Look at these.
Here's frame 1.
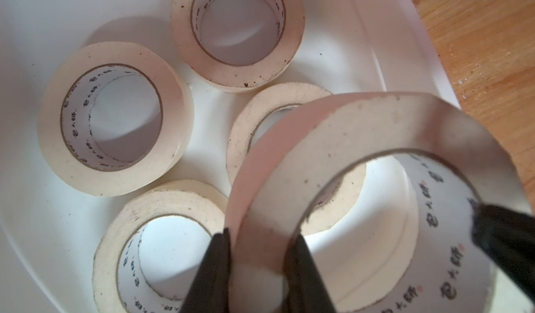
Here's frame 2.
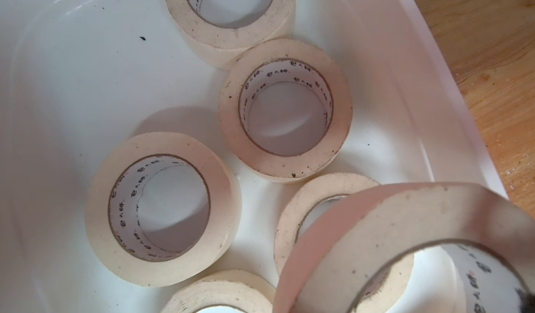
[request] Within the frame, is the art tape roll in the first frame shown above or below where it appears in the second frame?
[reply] above
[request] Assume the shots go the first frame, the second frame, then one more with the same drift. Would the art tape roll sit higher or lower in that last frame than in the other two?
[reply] lower
